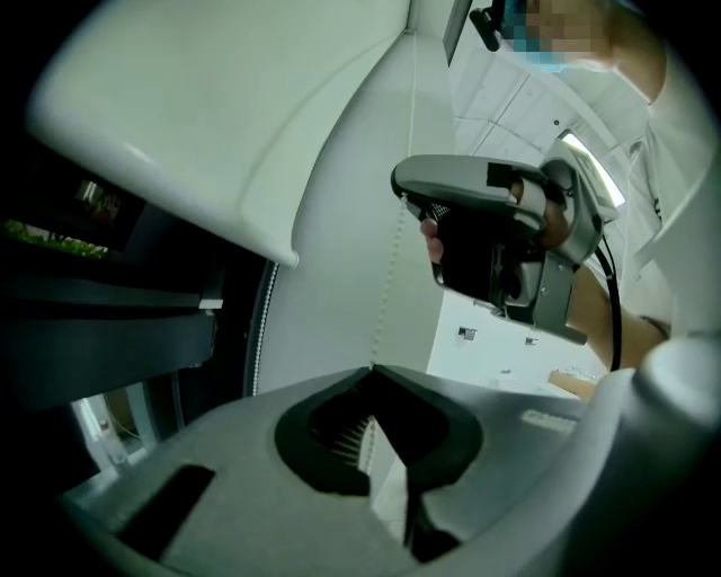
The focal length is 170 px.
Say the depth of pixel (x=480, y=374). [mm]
around 1640 mm
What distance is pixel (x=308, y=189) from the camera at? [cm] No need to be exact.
around 22 cm
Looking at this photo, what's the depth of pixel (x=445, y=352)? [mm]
around 1689 mm
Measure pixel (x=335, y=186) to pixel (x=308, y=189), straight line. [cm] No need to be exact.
around 4 cm
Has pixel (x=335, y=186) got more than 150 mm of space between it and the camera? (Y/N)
Y
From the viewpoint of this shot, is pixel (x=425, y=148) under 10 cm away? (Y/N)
N
